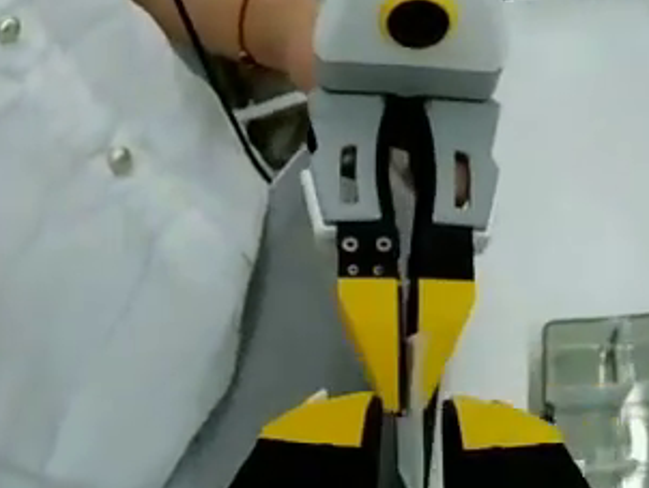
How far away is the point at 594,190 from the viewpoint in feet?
1.26

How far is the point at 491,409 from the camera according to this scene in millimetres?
96

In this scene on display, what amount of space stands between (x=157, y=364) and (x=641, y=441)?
0.31 metres

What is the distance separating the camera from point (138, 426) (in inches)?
7.69

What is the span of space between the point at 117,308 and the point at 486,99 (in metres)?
0.19

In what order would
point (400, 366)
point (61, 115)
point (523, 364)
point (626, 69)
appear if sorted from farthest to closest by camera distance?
point (626, 69)
point (523, 364)
point (61, 115)
point (400, 366)

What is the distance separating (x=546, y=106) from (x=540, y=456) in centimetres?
50.2

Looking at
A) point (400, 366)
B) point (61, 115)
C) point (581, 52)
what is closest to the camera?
point (400, 366)

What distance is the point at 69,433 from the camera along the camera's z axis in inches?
6.61

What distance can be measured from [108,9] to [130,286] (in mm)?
147

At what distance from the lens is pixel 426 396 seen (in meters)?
0.14

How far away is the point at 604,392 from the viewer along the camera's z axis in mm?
271

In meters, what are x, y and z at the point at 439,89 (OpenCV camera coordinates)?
(0.046, -0.064, 0.175)

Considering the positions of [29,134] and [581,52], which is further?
[581,52]

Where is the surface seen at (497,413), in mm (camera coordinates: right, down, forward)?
(38, 40, 94)

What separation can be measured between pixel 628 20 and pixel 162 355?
2.410 ft

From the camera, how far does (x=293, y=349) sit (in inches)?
11.94

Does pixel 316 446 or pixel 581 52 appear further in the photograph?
pixel 581 52

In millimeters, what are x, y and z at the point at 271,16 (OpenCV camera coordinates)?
(-44, -163, 300)

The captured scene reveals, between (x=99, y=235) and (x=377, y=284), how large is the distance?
0.13m

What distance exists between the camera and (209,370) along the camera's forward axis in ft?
0.78

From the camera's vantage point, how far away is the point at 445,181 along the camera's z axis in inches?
6.68

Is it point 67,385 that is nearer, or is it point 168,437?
point 67,385
